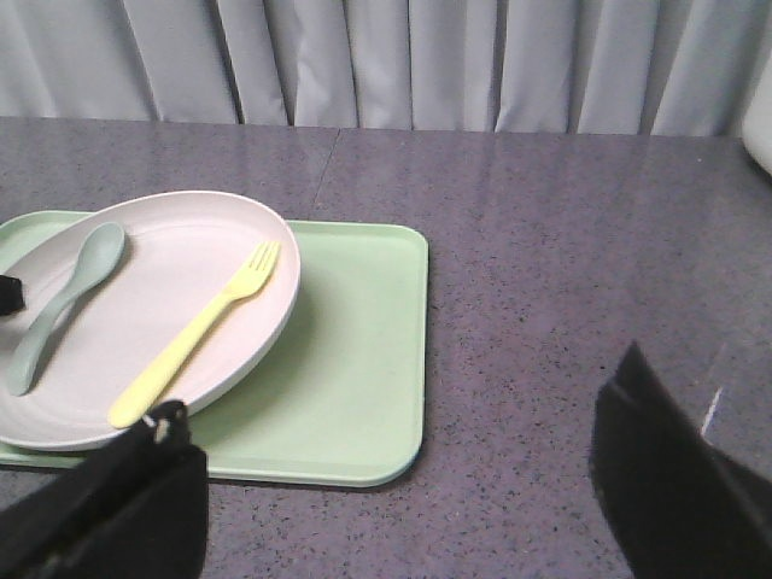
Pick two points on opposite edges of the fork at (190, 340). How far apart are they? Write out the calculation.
Real span ≈ 18.3 cm
Opposite edges: (113, 425), (279, 246)
Apparent span = √((279 - 113)² + (425 - 246)²) = 244 px
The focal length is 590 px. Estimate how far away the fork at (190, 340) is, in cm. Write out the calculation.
Distance = focal length × real span / apparent span = 590 × 18.3 / 244 = 44.2 cm
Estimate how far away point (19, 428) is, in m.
0.357
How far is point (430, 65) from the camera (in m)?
0.695
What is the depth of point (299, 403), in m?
0.377
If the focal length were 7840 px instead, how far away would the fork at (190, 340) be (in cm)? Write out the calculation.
Distance = focal length × real span / apparent span = 7840 × 18.3 / 244 = 588.0 cm
